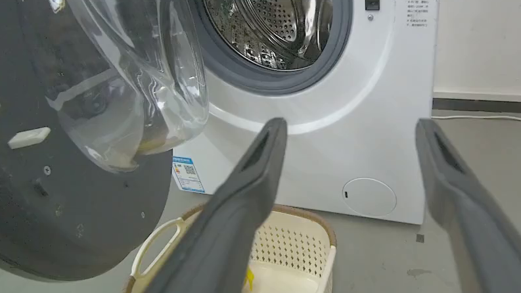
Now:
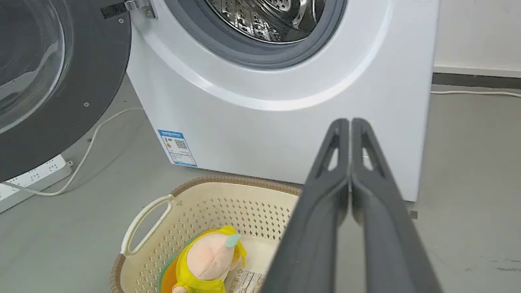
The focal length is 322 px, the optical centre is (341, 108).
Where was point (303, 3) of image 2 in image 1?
[308, 34]
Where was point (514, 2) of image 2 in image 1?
[510, 29]
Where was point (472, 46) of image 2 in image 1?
[471, 71]
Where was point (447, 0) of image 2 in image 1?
[446, 29]
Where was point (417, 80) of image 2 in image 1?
[419, 103]
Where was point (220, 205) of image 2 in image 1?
hidden
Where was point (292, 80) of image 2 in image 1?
[299, 105]
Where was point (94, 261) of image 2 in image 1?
[100, 287]
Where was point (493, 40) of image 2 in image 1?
[491, 65]
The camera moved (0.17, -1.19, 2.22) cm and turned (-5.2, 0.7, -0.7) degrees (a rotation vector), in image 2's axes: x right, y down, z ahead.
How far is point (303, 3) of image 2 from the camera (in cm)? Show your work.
Match in image 1: (308, 34)
Lens distortion: small
Without the rotation = (308, 34) rotated by (5.2, -0.7, 0.7) degrees = (304, 2)
Disparity in x = 304 - 303 = 1 px, too small to triangulate
Estimated depth ≈ 89.6 cm
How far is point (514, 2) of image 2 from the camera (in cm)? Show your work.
Match in image 1: (510, 29)
Lens distortion: small
Without the rotation = (510, 29) rotated by (5.2, -0.7, 0.7) degrees = (511, 0)
Disparity in x = 511 - 514 = -3 px, too small to triangulate
Estimated depth ≈ 91.3 cm
